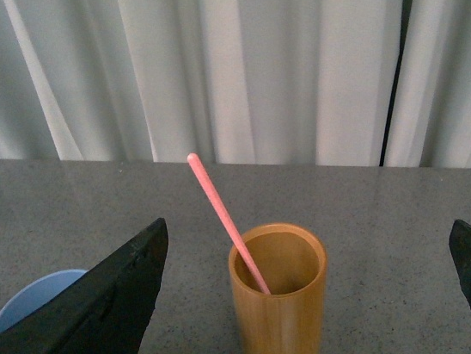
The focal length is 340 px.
Input: Should the TCP slide left or right to align with the blue cup?
Output: Easy: left.
Input: Still short of the blue cup after the jaws advance 20 cm straight ahead? Return a boolean.
Output: False
